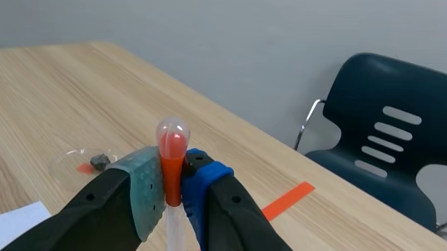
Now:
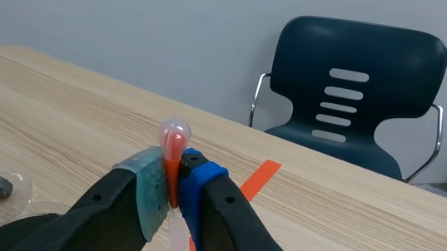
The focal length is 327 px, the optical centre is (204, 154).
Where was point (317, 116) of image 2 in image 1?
[363, 148]
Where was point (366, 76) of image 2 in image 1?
[419, 119]
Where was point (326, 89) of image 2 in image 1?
[376, 124]
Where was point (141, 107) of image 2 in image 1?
[208, 117]
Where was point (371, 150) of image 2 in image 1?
[410, 190]
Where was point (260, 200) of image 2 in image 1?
[292, 212]
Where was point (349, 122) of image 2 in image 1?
[393, 159]
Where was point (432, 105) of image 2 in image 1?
out of view
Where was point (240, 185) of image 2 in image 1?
[278, 197]
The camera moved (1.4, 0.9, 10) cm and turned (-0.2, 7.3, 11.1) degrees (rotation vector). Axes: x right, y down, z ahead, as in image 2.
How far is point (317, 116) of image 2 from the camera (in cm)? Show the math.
In image 1: (363, 148)
Lens distortion: small
With the camera's turn undone = (363, 148) rotated by (0.2, -7.3, -11.1) degrees = (311, 122)
Shift in x = 311 - 317 = -6 px, too small to triangulate
Depth by eye ≈ 104.3 cm
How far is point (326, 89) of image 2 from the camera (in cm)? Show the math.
In image 1: (376, 124)
Lens distortion: small
With the camera's turn undone = (376, 124) rotated by (0.2, -7.3, -11.1) degrees = (318, 98)
Shift in y = 98 - 89 = 9 px, too small to triangulate
Depth by eye ≈ 98.5 cm
